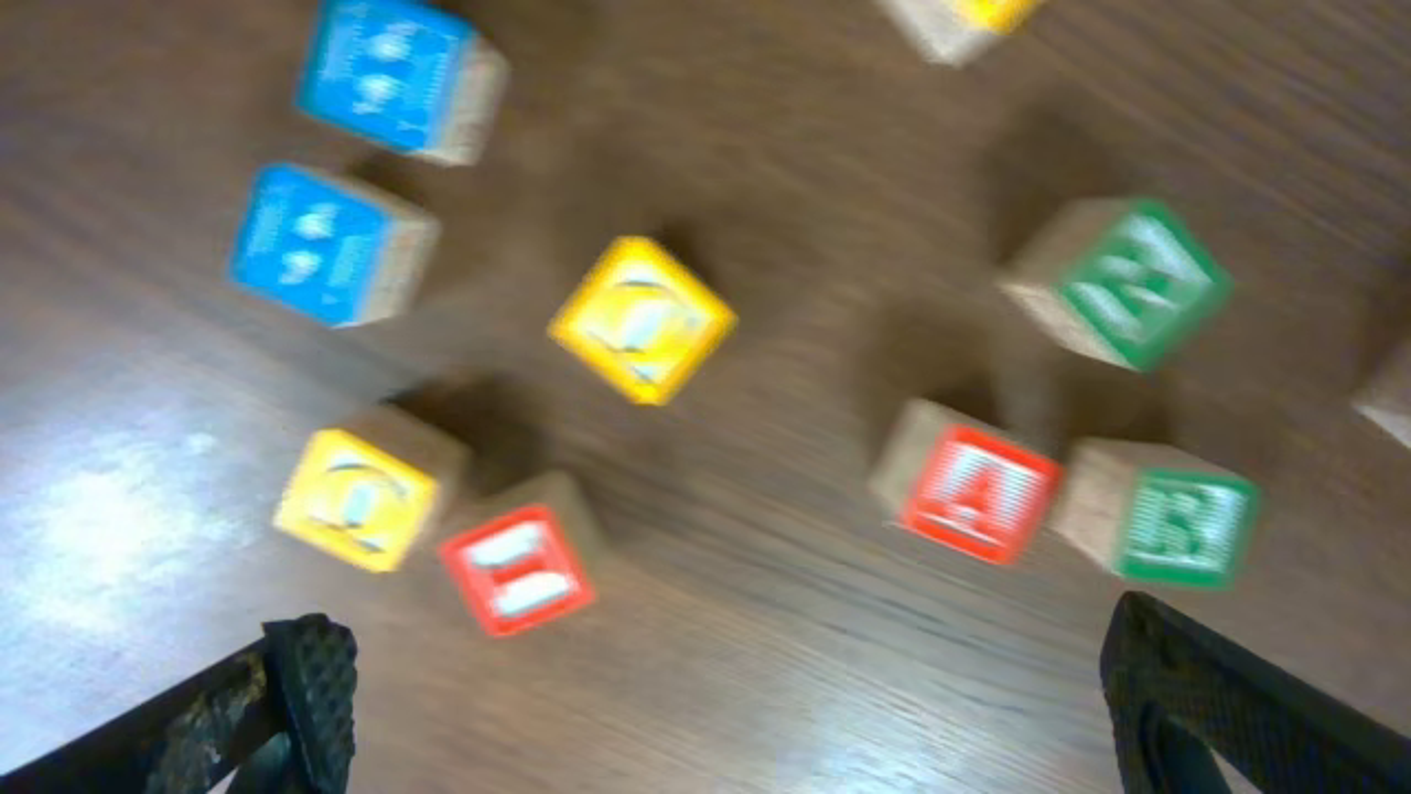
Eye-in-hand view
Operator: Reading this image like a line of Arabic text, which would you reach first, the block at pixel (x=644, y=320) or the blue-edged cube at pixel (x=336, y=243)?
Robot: The block.
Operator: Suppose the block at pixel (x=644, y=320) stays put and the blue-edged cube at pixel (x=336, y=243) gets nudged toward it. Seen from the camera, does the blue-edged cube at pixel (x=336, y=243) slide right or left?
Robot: Right.
